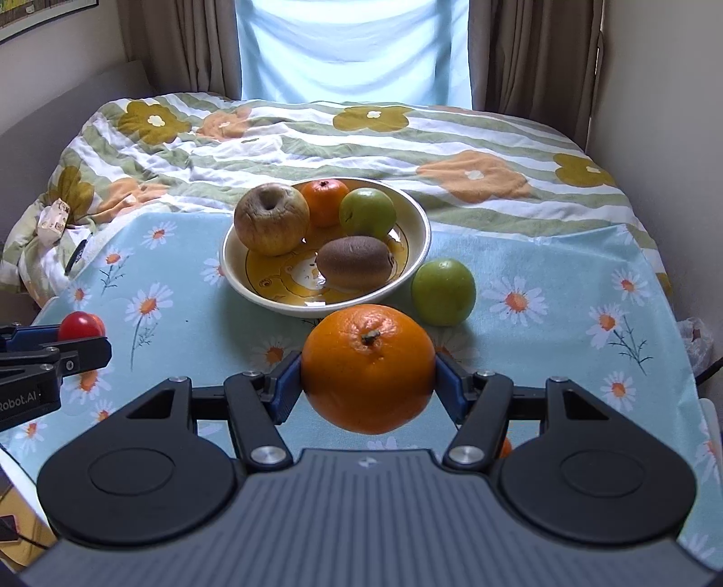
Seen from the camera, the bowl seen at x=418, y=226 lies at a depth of 323 millimetres.
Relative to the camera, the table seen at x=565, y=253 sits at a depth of 332 millimetres.
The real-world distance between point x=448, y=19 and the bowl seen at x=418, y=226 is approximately 1396 millimetres.
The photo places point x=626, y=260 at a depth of 318 millimetres.
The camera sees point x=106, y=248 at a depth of 352 millimetres.
